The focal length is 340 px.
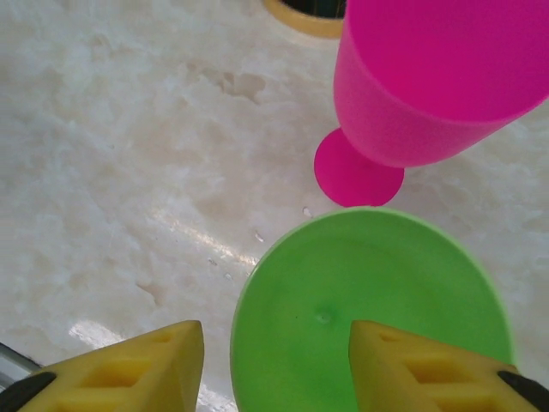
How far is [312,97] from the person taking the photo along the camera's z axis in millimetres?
299

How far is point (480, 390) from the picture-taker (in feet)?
0.192

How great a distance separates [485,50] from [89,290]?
0.979 feet

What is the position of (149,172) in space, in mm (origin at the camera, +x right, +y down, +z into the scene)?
(-106, -31, 286)

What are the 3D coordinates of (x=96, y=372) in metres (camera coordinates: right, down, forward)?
(-0.036, 0.033, 0.067)

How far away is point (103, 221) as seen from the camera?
27.8cm

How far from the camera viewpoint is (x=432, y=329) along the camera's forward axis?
138 mm

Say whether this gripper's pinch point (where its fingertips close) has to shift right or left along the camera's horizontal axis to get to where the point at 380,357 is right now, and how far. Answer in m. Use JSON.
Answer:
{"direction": "right", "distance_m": 0.022}

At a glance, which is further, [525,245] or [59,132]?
[59,132]

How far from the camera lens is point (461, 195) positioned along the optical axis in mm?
275

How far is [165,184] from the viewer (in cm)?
28.4

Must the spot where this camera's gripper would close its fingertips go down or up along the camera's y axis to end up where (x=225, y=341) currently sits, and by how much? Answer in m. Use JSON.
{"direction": "down", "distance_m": 0.064}

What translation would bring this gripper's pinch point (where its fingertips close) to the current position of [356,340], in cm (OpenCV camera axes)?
(2.1, -0.1, -0.5)

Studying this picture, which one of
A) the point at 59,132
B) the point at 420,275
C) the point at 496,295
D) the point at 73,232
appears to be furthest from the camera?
the point at 59,132

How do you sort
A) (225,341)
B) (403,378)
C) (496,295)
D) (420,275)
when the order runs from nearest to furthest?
(403,378) < (496,295) < (420,275) < (225,341)

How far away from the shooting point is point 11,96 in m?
0.306

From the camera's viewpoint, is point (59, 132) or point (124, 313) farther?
point (59, 132)

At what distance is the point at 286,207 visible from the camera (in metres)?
0.277

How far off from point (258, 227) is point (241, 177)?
0.149 ft

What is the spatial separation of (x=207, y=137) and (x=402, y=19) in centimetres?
18.2

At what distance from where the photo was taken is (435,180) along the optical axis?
0.914 feet

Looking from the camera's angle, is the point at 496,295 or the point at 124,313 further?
the point at 124,313

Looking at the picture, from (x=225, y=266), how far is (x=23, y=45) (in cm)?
28.9

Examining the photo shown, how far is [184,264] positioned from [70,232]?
0.101m

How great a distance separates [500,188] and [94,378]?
309 millimetres

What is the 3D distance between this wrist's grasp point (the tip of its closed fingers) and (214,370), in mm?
183

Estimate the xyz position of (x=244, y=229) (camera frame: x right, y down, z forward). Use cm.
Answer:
(-2.4, 1.6, 27.3)
